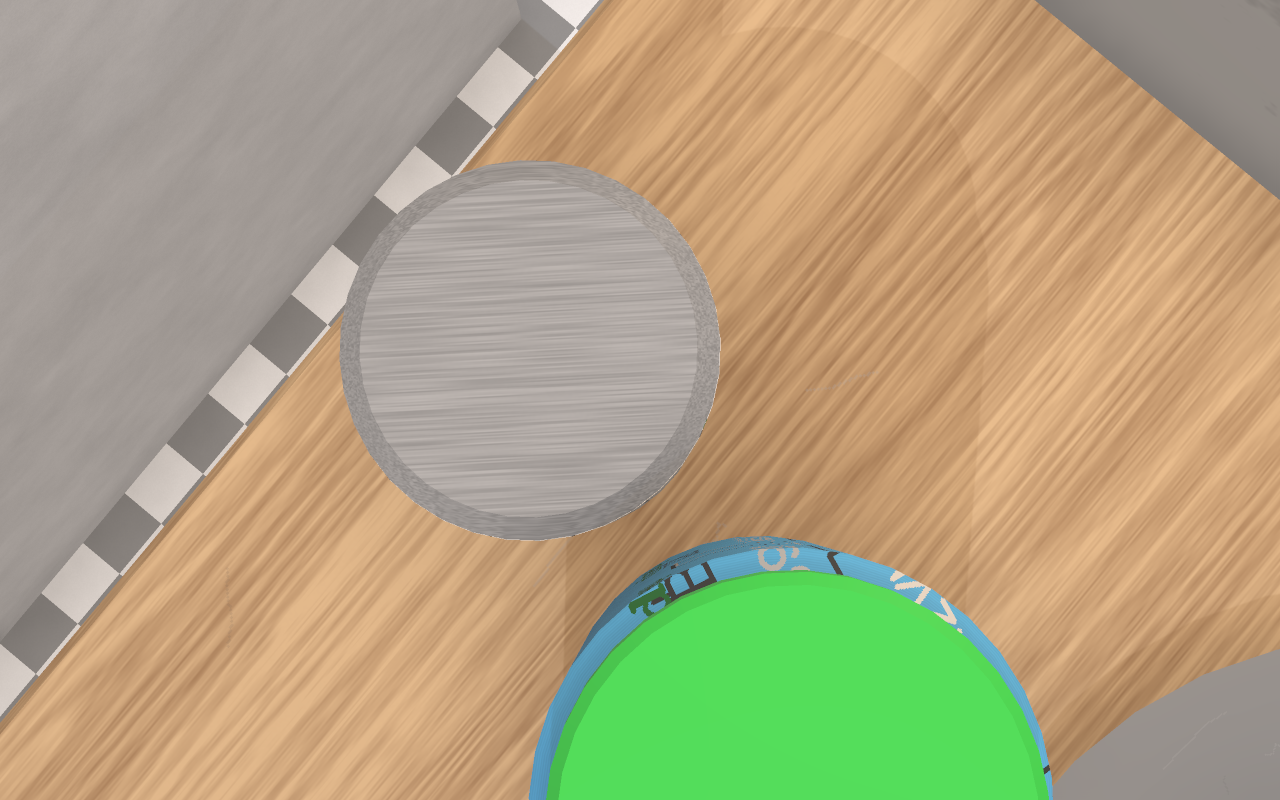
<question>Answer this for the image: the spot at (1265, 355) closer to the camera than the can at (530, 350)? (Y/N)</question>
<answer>N</answer>
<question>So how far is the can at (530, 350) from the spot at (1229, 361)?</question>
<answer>19.2 cm</answer>
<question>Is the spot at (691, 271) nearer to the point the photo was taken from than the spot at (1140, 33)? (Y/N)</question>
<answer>Y</answer>
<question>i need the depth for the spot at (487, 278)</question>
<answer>40.8 cm</answer>
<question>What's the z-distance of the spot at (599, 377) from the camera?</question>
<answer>40.7 cm</answer>
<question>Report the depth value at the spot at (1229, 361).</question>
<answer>52.8 cm</answer>
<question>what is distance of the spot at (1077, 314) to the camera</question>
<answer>52.9 cm</answer>
